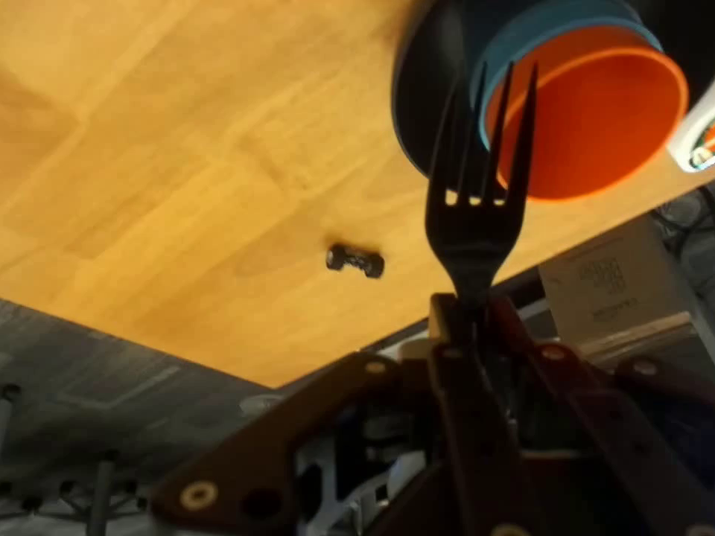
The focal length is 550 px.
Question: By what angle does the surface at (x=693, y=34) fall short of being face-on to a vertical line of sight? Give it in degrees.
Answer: 65

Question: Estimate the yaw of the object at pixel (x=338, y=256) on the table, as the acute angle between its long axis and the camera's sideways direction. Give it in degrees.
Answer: 24

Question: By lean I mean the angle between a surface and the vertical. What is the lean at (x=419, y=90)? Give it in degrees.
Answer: 30

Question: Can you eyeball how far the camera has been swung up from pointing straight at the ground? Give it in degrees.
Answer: 55

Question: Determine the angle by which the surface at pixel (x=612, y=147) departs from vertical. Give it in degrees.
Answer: 11

